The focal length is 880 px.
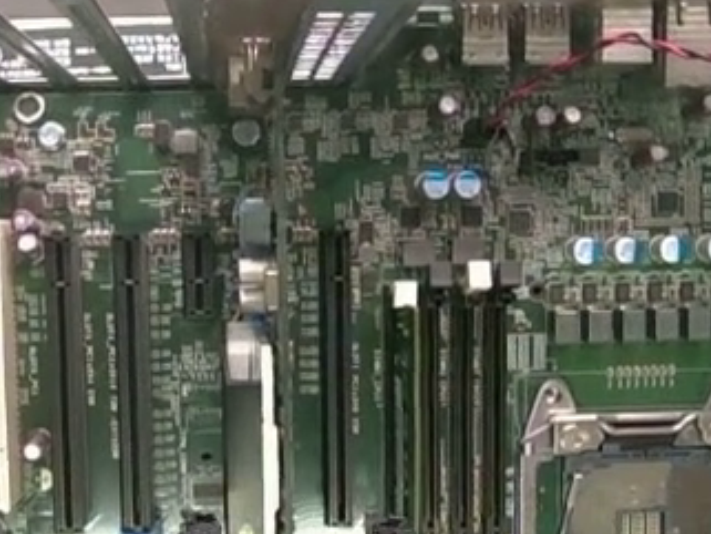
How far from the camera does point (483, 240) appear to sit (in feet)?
0.896

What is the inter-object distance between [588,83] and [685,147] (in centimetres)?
3.7

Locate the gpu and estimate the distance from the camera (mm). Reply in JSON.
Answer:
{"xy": [255, 486], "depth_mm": 195}

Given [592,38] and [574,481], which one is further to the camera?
[574,481]

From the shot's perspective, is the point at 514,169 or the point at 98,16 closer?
the point at 98,16

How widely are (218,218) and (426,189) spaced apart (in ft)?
0.205

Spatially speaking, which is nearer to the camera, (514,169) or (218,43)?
(218,43)

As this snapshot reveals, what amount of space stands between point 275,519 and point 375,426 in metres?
0.073

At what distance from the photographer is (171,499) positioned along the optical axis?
26.4 cm

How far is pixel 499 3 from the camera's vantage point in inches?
9.83

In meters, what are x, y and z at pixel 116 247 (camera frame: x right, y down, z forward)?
(-0.072, -0.006, 0.257)

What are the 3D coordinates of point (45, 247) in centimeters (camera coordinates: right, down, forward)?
(-9.2, -0.6, 25.1)

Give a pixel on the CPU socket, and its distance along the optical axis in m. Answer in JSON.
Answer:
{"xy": [647, 512], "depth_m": 0.284}

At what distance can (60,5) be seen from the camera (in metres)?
0.157

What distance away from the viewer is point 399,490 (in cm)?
27.2

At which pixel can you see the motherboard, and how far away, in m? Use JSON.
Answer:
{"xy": [656, 178], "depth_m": 0.279}

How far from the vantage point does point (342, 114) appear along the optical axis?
0.265 metres

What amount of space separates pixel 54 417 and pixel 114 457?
22 mm

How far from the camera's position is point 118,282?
0.258 metres

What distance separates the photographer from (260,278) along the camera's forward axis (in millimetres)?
201
